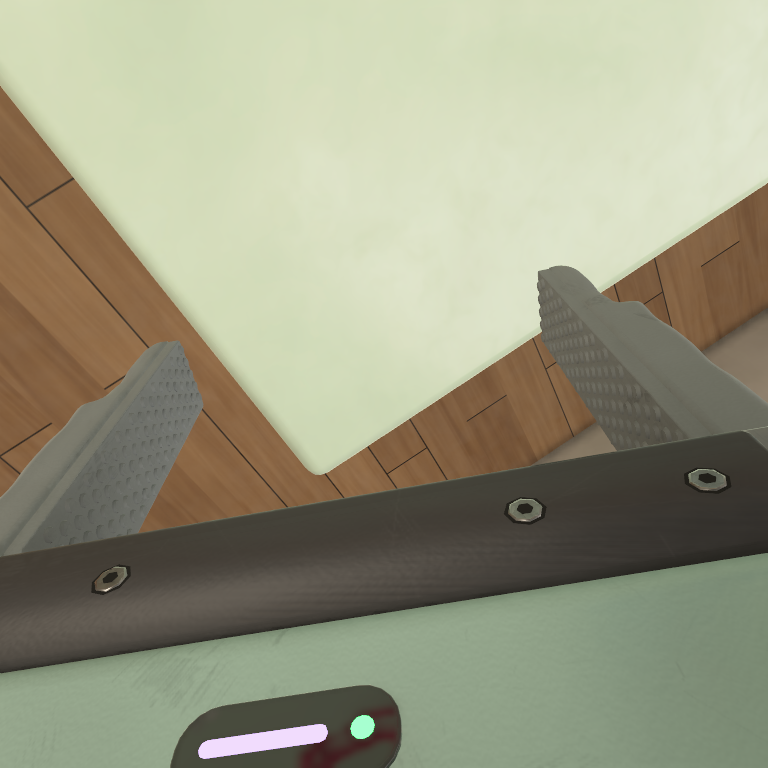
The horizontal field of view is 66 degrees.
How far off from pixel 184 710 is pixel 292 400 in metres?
0.44

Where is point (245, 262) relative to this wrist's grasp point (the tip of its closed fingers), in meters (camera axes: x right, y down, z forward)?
(-0.093, -0.074, 0.240)

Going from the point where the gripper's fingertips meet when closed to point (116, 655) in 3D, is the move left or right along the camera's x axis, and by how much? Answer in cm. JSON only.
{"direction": "left", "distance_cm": 2.1}

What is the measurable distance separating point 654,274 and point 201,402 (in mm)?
1498

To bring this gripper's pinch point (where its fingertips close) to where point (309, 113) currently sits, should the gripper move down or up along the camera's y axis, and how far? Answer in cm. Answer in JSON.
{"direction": "up", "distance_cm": 16.9}

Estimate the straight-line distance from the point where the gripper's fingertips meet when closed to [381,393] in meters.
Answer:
0.32

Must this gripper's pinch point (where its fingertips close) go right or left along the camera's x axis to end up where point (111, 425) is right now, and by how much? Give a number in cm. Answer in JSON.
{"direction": "left", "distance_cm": 5.7}

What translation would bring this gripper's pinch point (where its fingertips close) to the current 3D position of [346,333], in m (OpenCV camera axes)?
(-0.023, -0.027, 0.289)

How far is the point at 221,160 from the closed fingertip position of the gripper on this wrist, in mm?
267

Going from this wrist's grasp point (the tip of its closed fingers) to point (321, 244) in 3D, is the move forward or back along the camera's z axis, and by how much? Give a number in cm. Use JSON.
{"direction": "forward", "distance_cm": 25.2}

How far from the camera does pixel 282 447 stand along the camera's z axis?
134.0 centimetres

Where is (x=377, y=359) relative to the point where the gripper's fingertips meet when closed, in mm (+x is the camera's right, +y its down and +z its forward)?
(1, -7, 308)

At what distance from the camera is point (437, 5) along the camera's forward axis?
39.4 cm

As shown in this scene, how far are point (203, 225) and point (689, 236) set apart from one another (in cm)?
138.9

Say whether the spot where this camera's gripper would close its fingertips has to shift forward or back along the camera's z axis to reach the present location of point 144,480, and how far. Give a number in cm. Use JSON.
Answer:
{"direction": "back", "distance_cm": 3.9}

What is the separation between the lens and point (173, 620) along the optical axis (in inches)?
2.51

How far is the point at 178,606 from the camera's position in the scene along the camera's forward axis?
0.07 m

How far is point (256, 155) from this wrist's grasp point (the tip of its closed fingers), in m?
0.27

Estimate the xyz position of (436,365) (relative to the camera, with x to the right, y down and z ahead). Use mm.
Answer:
(46, -16, 514)

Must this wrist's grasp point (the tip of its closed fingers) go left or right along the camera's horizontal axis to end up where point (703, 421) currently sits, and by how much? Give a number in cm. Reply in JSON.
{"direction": "right", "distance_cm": 5.8}
